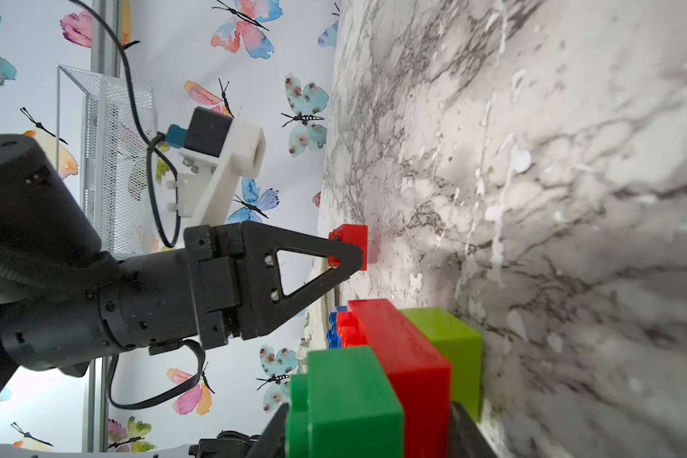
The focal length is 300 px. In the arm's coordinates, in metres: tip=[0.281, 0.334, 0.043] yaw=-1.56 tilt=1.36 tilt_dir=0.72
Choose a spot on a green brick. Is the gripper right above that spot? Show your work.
Green brick: at (344, 419)
Spot straight below the gripper: (474, 418)
Offset right in the image ~ 0.037 m (as if seen from straight overhead; perspective puts the point's pixel left of the landing spot)
Offset up in the image ~ 0.006 m
Image right, in the arm's axes = (cos(yaw), sin(yaw)) = (cos(-1.56), sin(-1.56)) = (0.011, -1.000)
Image up, in the arm's axes = (-sin(yaw), cos(yaw)) = (1.000, 0.011)
Move = offset right * image right + offset up * image up = 0.037 * (0.011, -1.000) + 0.006 * (1.000, 0.011) = (0.006, -0.037) m
New position = tip + move = (0.281, 0.334) + (0.006, -0.037) = (0.287, 0.297) m
Length of the move = sqrt(0.006**2 + (-0.037)**2) = 0.037 m
Lined up (within 0.02 m)? 0.037 >= 0.02, so no
